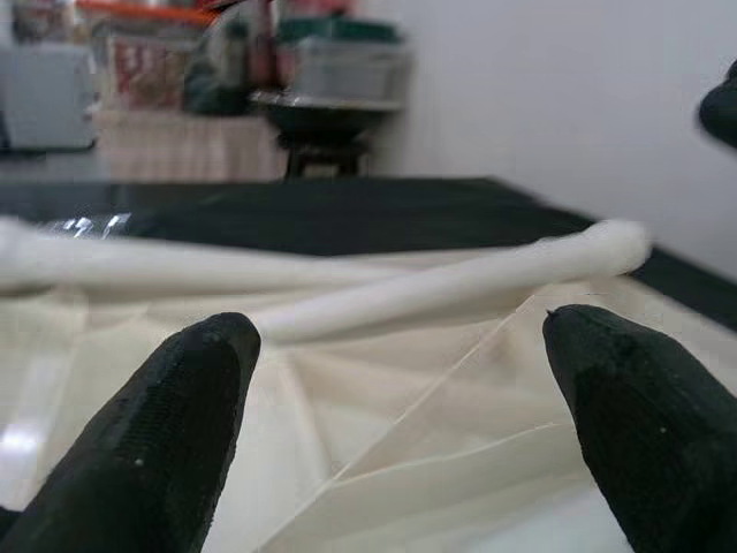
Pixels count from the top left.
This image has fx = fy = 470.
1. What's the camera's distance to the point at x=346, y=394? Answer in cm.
Approx. 26.9 centimeters
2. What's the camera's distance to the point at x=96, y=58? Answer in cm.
Approx. 125.7 centimeters
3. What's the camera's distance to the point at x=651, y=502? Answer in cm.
Approx. 6.7 centimeters
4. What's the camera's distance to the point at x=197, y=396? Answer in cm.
Approx. 7.2 centimeters
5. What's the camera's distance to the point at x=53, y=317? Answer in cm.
Approx. 30.0 centimeters
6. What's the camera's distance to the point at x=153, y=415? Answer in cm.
Approx. 6.4 centimeters
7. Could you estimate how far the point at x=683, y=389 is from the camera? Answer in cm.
Approx. 6.6 centimeters
